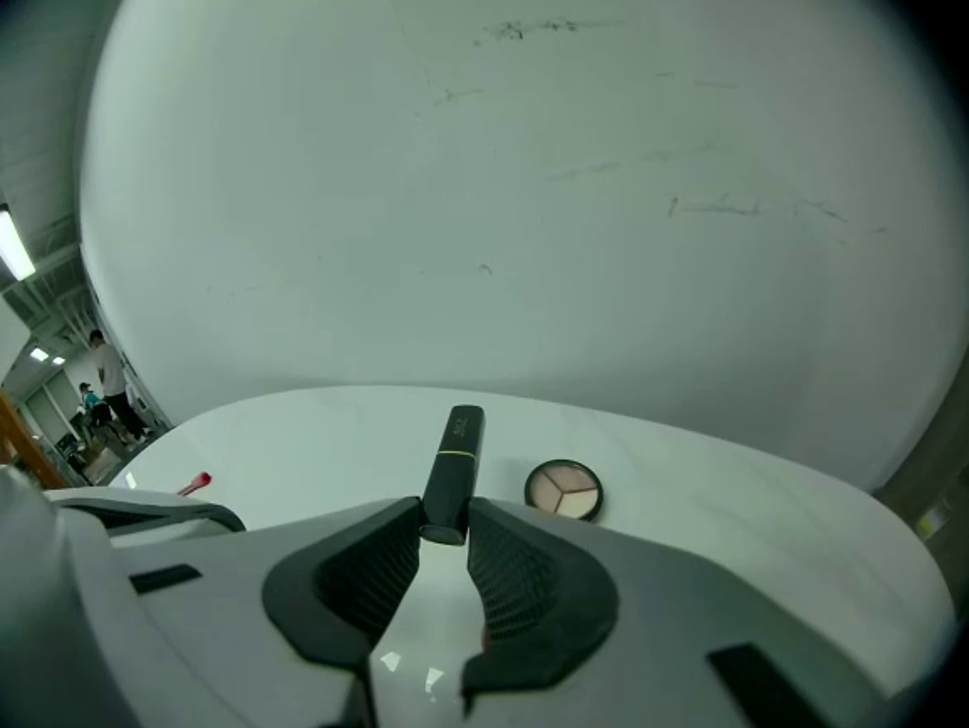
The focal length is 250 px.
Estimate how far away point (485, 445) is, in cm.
21.4
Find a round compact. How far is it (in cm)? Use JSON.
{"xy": [565, 490], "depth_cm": 14.5}
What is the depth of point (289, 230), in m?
0.25
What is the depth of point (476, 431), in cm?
12.8
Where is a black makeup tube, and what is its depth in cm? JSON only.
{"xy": [453, 463], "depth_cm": 11.6}
